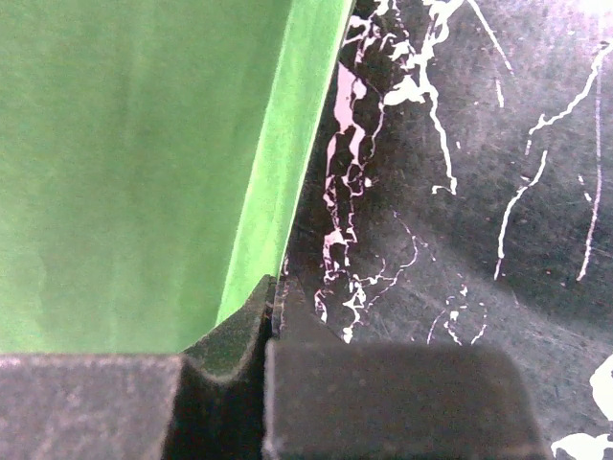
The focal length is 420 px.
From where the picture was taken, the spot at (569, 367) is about 6.3 in away.
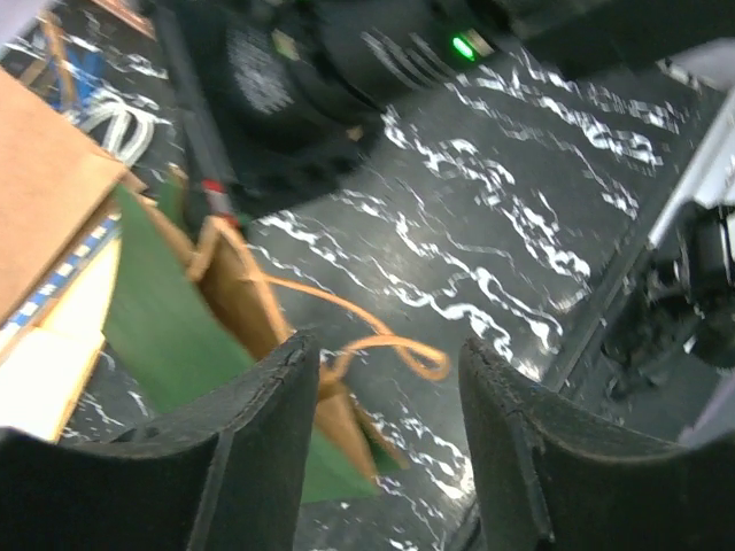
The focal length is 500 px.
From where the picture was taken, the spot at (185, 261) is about 10.1 in away.
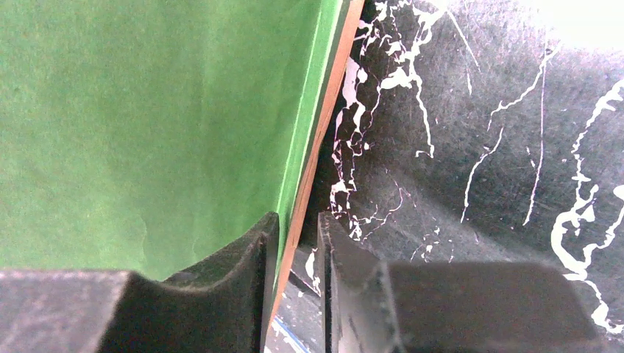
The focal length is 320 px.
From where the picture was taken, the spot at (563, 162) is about 5.4 in away.
